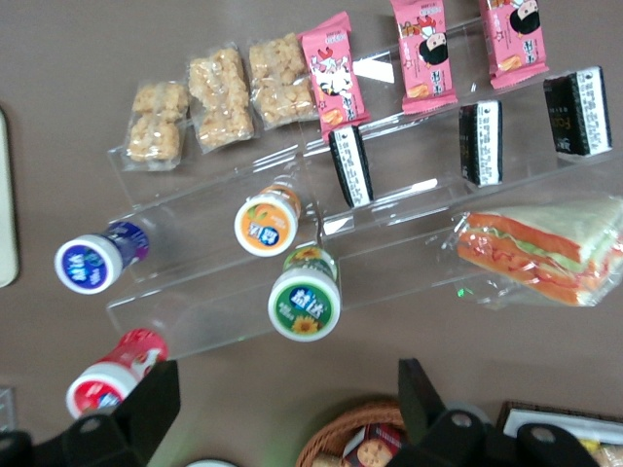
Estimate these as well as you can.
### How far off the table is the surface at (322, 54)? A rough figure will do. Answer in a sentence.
Measured up from the table, the surface at (322, 54) is at 63 millimetres.

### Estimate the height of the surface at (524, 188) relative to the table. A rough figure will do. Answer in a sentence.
Measured up from the table, the surface at (524, 188) is at 137 millimetres.

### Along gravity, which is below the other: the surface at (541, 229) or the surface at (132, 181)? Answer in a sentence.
The one that's lower is the surface at (132, 181).

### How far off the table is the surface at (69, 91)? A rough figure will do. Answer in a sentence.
The surface at (69, 91) is 0 millimetres above the table.

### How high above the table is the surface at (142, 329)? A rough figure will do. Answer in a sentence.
The surface at (142, 329) is 149 millimetres above the table.

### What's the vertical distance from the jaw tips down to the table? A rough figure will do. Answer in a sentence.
The tool tip's height over the table is 356 millimetres.

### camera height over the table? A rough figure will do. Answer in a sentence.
The lens's height over the table is 492 millimetres.

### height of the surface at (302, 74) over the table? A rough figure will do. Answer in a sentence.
Relative to the table, the height of the surface at (302, 74) is 23 millimetres.

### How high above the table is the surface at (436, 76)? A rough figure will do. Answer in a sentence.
Relative to the table, the height of the surface at (436, 76) is 64 millimetres.

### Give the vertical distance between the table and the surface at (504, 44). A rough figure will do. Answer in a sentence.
Measured up from the table, the surface at (504, 44) is at 65 millimetres.

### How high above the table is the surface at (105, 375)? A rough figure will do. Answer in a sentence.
The surface at (105, 375) is 226 millimetres above the table.

